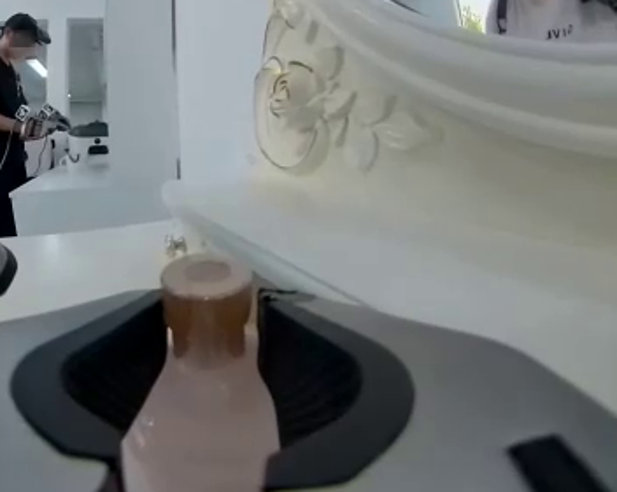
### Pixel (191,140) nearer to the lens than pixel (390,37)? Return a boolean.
false

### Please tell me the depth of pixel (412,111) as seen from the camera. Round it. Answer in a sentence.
That's 0.17 m.

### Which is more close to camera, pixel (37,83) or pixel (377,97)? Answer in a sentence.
Pixel (377,97) is closer.

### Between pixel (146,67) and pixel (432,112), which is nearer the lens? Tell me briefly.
Pixel (432,112).

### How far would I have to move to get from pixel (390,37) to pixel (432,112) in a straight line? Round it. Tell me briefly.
About 0.06 m, straight-line.

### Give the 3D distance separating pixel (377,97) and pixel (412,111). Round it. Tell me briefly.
About 0.03 m apart.

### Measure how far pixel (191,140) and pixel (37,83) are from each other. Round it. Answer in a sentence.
My estimate is 2.69 m.

